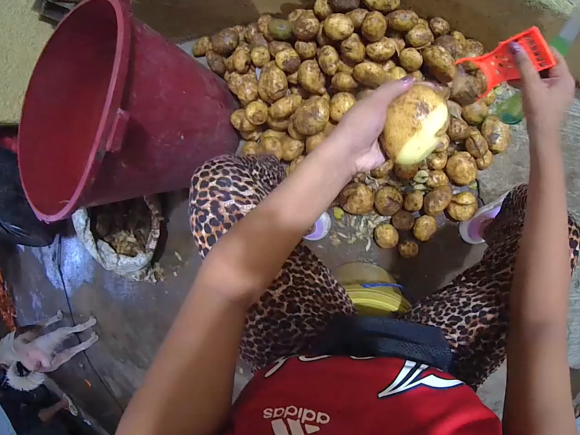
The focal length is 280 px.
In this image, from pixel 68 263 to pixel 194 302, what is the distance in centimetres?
129.0

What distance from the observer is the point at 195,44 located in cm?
78.0

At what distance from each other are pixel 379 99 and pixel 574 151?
79.5 cm

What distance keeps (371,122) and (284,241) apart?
15.4 centimetres

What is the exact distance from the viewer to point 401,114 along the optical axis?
25.7 cm

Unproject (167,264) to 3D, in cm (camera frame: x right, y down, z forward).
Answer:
(-43.7, 16.3, 92.5)

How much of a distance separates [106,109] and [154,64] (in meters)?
0.14

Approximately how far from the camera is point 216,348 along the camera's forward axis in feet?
0.76

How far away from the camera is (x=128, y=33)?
30.4 centimetres

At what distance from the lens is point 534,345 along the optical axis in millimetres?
201

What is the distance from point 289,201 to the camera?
0.29 metres

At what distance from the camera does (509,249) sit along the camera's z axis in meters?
0.31

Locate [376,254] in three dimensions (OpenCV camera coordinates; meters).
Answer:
(0.242, 0.105, 0.765)

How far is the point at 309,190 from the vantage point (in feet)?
0.95

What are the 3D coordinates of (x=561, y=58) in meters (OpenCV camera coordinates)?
(0.269, -0.166, 0.150)

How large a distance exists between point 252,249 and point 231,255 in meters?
0.02

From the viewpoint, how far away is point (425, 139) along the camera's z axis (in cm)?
25.6
